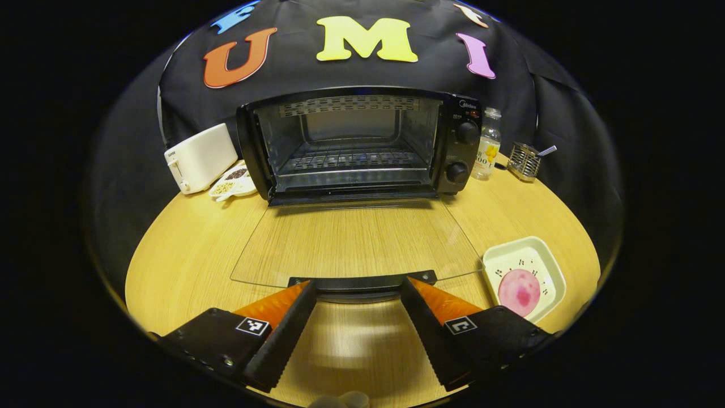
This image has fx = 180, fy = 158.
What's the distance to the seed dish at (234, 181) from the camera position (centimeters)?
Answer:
34.5 cm
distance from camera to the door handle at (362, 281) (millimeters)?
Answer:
154 mm
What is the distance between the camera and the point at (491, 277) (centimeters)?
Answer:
15.3 cm
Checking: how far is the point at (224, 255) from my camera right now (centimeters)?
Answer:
20.5 cm
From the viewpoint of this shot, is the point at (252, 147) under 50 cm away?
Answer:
Yes
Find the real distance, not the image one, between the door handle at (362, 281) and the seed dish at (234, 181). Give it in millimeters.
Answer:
382 mm
